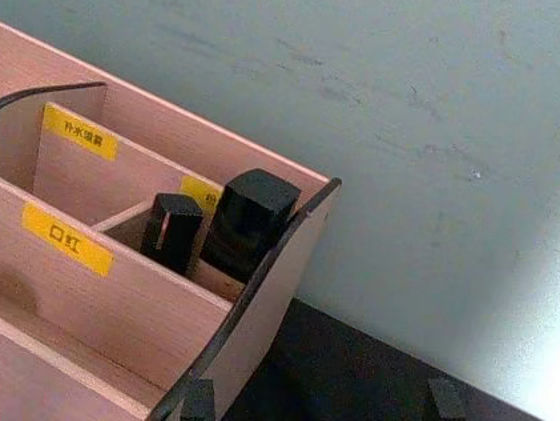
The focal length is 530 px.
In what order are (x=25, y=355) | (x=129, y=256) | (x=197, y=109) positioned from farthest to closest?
(x=197, y=109), (x=129, y=256), (x=25, y=355)

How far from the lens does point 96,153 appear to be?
296mm

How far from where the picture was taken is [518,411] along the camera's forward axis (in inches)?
15.89

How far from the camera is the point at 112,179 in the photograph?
297 millimetres

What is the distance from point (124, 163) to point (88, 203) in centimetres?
3.8

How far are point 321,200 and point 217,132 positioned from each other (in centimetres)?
8.8

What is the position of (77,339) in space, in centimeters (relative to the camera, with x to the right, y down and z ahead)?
(-10.0, 6.3, 25.8)

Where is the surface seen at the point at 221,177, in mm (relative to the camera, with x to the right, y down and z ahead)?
(-36, -20, 331)

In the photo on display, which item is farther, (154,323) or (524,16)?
(524,16)

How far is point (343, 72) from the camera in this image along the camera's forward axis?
384 millimetres

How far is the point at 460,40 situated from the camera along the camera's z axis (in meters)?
0.353

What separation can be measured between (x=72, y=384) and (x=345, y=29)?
11.56 inches

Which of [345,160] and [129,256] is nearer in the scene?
[129,256]

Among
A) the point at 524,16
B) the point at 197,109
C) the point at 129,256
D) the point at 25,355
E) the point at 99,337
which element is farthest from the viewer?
the point at 197,109

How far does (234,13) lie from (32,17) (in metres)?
0.182

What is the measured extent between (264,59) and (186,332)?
238 mm

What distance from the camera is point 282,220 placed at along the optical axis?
9.49 inches

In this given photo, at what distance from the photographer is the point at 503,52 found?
13.67 inches

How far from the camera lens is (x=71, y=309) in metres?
0.254

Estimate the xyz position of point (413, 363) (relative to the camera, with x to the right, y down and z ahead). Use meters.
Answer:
(0.106, 0.121, 0.409)

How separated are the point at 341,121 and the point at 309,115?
0.025 m

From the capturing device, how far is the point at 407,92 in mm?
374

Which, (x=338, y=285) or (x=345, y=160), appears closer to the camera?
(x=345, y=160)
